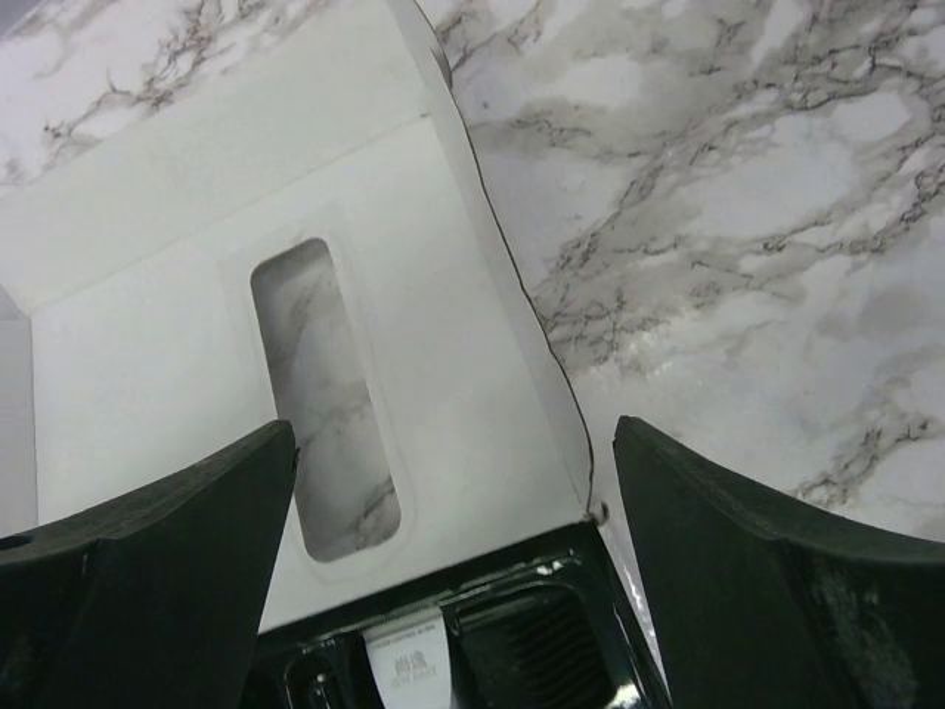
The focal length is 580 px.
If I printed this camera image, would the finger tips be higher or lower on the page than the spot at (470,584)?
Higher.

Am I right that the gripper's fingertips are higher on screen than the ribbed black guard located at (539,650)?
Yes.

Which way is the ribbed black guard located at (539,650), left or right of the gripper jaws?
Right.

